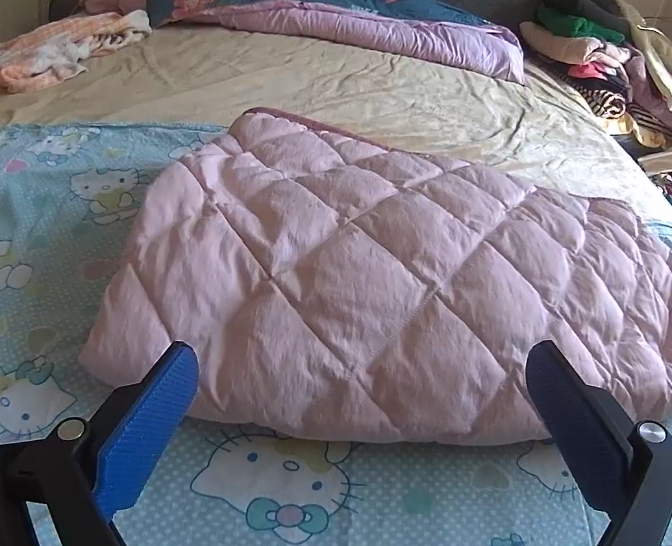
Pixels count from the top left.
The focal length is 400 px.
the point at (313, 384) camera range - 219 mm
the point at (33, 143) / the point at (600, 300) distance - 718 mm
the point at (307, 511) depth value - 226 mm
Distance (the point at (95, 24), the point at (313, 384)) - 1070 mm
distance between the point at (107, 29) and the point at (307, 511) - 1096 mm
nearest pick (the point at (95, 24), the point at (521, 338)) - The point at (521, 338)
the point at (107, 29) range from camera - 764 mm
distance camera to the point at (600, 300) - 273 mm
